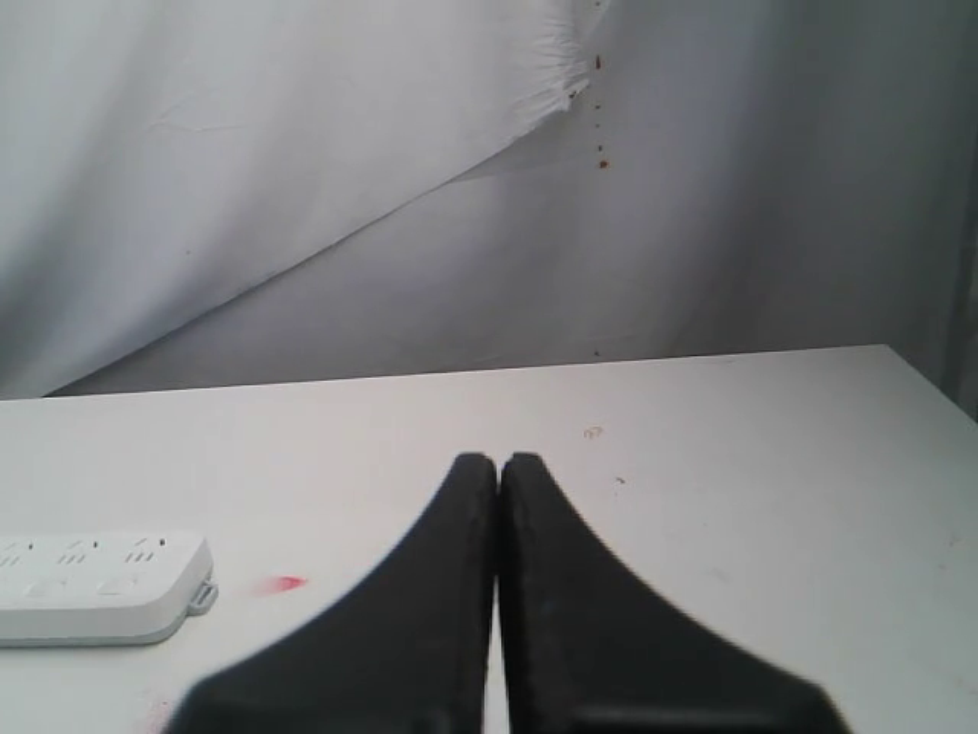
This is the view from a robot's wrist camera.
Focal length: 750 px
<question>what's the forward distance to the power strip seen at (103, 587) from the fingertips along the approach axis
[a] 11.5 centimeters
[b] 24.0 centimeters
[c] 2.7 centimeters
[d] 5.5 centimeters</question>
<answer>b</answer>
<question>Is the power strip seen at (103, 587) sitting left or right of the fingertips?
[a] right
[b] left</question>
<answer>b</answer>
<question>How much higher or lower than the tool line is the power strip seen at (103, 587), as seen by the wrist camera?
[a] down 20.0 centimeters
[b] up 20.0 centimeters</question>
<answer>a</answer>
